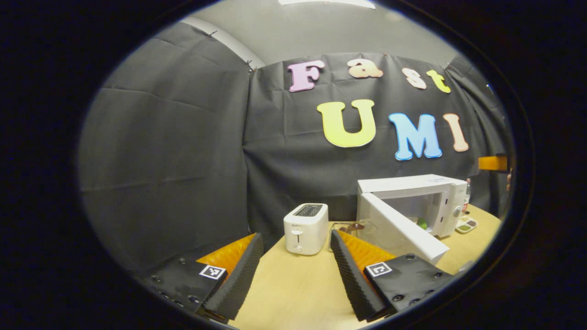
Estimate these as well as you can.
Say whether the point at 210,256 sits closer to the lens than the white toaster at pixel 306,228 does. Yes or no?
Yes
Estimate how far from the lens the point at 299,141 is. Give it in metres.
Roughly 0.806 metres.
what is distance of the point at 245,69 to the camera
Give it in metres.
Depth: 0.933 metres.
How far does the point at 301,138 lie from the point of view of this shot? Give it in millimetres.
805 millimetres from the camera.
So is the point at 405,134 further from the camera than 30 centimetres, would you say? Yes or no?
Yes
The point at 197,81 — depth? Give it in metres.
Close to 0.542 metres.
